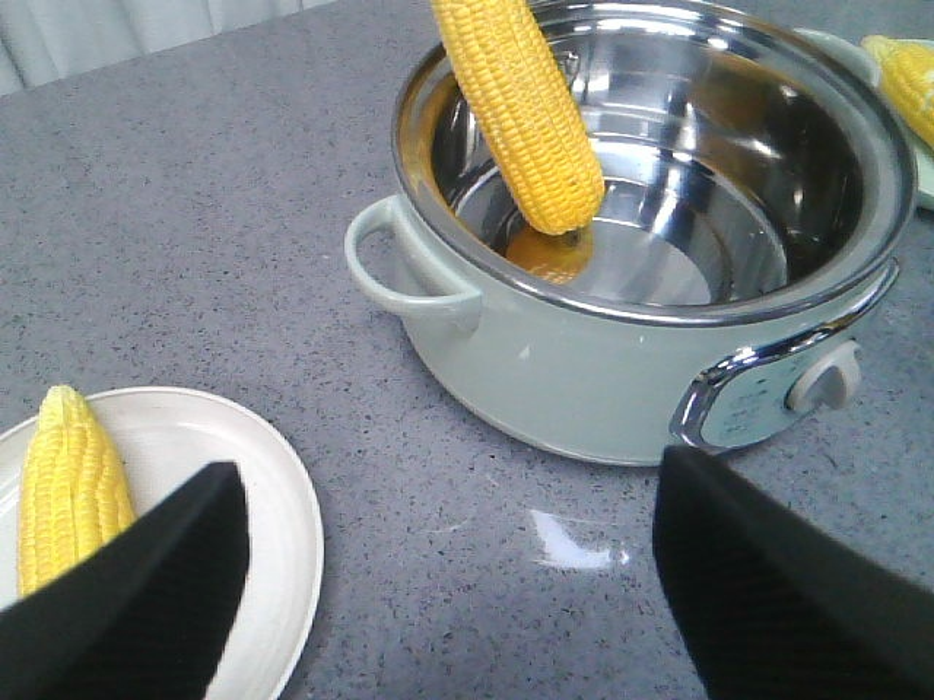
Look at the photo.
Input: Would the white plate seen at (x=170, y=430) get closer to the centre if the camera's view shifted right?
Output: No.
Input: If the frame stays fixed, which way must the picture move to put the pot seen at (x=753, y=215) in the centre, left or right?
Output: Left.
